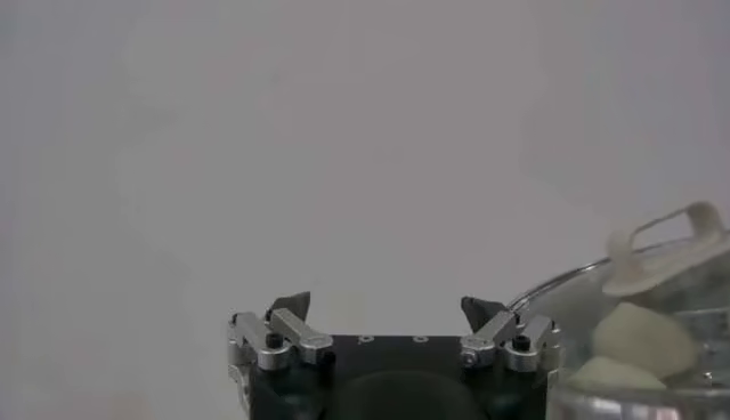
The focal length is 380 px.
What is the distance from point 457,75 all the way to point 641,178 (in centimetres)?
36.5

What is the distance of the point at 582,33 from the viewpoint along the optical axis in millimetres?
630

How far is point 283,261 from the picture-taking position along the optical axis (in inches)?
22.33

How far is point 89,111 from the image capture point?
1.796ft

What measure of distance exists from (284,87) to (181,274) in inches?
12.64

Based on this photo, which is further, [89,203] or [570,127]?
[570,127]

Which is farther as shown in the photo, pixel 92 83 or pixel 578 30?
pixel 578 30

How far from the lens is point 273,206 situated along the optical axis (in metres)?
0.57

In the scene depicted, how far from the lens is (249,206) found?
56.5cm

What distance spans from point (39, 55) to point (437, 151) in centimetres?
61.3

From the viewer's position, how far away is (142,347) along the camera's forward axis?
1.763ft

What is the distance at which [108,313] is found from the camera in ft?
1.75

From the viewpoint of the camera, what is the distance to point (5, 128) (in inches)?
21.02

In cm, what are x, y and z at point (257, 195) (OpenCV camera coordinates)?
(-16.6, -2.4, 56.7)

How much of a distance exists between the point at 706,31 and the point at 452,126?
0.49m

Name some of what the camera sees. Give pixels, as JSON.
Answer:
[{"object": "baozi", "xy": [639, 336]}]

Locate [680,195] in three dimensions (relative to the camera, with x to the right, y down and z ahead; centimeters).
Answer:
(54.4, -2.8, 64.5)
